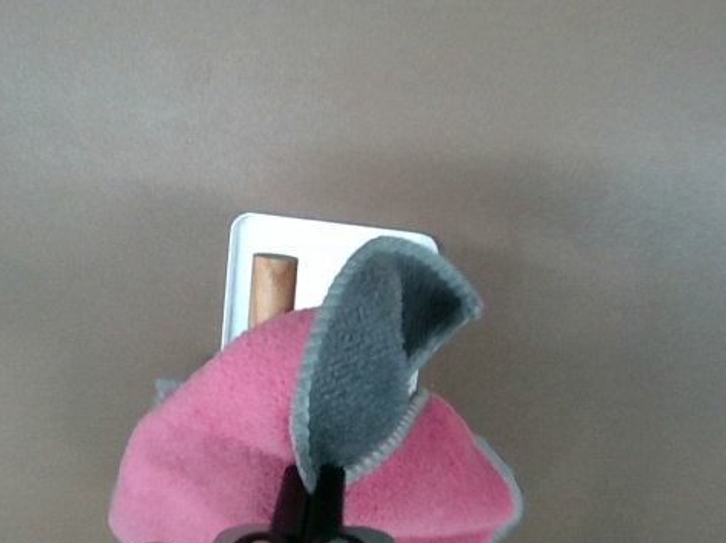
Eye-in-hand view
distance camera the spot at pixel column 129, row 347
I'd estimate 320 mm.
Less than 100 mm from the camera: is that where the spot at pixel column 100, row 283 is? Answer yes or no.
No.
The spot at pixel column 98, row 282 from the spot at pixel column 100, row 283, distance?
The distance is about 1 mm.
